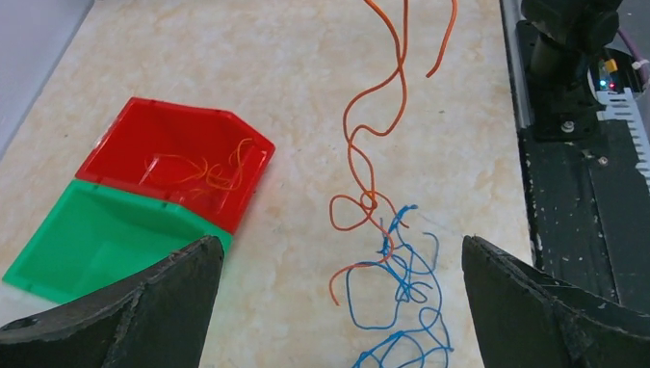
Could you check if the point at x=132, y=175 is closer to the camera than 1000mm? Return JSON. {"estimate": true}
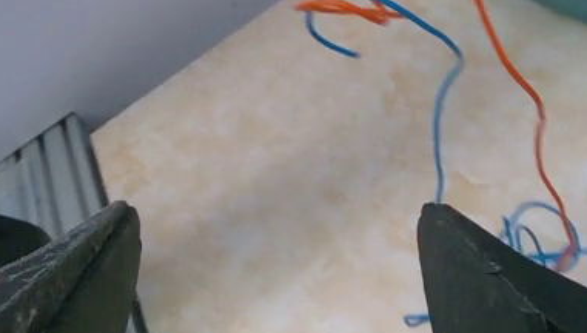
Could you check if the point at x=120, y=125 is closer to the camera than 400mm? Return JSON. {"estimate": false}
